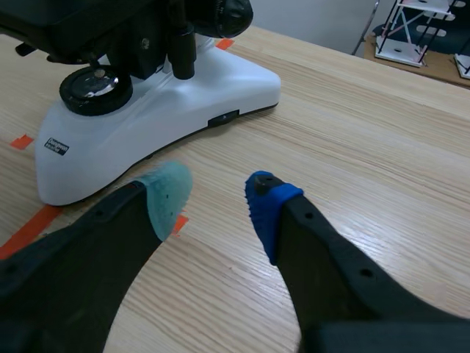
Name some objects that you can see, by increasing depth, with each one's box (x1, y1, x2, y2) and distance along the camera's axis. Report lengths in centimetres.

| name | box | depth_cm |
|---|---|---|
| orange tape | [0, 205, 62, 260] | 26.6 |
| orange tape | [172, 214, 189, 237] | 28.3 |
| white microscope | [0, 0, 281, 205] | 30.0 |
| orange tape | [10, 135, 34, 150] | 33.1 |
| orange tape | [216, 38, 234, 50] | 47.6 |
| white metal frame | [375, 0, 457, 67] | 95.1 |

